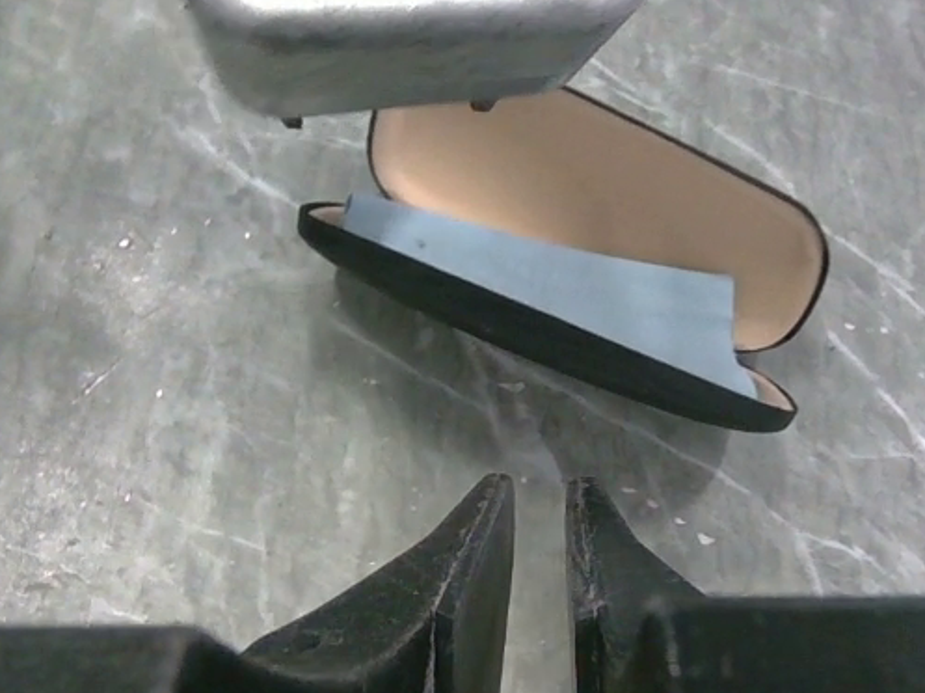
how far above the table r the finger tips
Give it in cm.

I'd estimate 10 centimeters.

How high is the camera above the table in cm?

The camera is at 25 centimeters.

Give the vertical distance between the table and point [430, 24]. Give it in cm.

Its height is 19 centimeters.

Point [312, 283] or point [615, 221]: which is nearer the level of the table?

Point [312, 283] is lower.

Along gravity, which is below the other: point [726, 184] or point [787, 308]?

Point [787, 308] is lower.

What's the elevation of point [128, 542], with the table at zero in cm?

It's 0 centimeters up.

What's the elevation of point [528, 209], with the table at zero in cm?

It's 2 centimeters up.

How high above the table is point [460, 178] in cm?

It's 2 centimeters up.

